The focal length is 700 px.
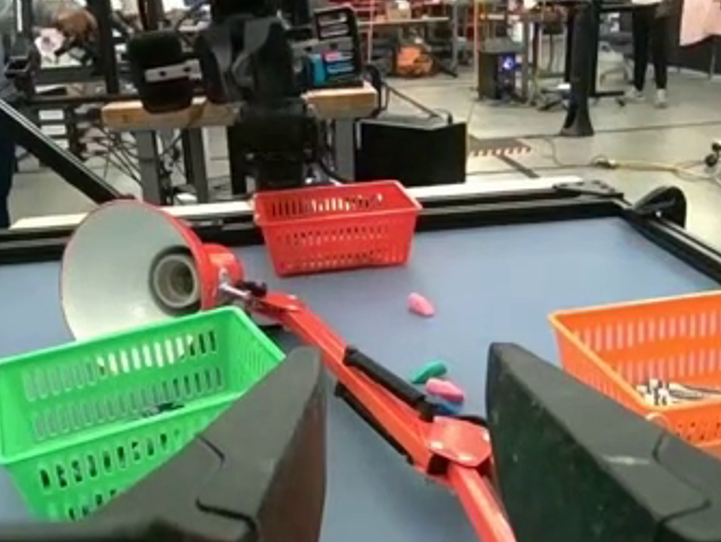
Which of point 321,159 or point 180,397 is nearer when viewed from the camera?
point 180,397

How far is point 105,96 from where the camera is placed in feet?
7.05

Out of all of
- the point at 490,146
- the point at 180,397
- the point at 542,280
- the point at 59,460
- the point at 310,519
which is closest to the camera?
the point at 310,519

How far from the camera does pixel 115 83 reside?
214.2 cm

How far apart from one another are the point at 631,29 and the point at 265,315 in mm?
4856

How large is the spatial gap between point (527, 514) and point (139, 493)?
5.0cm

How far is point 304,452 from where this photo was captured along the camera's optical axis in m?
0.08

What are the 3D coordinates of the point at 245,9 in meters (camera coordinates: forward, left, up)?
(0.563, 0.093, 0.209)

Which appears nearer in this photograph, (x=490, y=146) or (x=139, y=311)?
(x=139, y=311)

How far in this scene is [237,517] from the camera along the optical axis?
5.9cm

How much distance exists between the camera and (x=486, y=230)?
0.76 m

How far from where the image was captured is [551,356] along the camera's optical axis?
0.49 m

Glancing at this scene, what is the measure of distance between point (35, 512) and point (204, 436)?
30.3 centimetres

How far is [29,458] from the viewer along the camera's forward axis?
0.31 metres

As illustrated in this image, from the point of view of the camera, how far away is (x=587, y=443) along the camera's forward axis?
2.91 inches

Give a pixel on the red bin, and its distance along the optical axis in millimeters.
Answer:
(336, 226), 652 millimeters

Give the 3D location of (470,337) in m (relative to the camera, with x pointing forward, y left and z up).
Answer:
(0.526, -0.081, -0.049)

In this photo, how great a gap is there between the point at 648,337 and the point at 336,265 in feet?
1.01
